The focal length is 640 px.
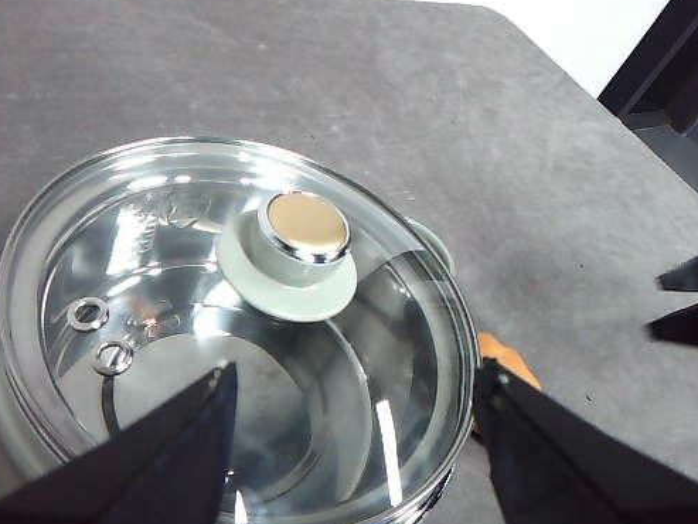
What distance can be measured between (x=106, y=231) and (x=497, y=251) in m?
0.44

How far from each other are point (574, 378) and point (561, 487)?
530mm

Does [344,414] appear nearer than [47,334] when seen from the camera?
No

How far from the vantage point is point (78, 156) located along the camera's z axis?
53.3 cm

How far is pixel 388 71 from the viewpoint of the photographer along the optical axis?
84.5cm

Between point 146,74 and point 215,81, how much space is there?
0.07 meters

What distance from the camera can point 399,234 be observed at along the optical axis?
404 mm

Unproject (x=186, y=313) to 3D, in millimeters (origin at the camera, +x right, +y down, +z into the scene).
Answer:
(-97, 31, 386)

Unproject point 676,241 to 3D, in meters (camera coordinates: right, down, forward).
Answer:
(0.424, -0.027, 0.832)

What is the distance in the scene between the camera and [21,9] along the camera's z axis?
2.079 ft

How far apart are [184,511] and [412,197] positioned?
1.947ft

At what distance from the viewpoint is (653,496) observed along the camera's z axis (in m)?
0.08

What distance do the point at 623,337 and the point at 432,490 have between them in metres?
0.43

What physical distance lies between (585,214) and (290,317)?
60.4 cm

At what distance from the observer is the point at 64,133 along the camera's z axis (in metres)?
0.54

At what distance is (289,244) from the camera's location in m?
0.28

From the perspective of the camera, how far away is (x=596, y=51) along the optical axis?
1.51m

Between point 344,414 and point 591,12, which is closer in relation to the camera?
point 344,414

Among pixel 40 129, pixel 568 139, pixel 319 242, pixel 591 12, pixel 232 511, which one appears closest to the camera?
pixel 232 511

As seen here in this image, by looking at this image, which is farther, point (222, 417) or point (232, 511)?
point (232, 511)

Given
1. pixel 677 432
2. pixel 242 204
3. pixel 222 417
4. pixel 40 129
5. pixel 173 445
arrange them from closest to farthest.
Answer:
1. pixel 173 445
2. pixel 222 417
3. pixel 242 204
4. pixel 40 129
5. pixel 677 432

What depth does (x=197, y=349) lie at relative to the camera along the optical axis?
1.285ft

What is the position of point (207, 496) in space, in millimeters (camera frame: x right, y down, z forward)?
(-24, 40, 112)
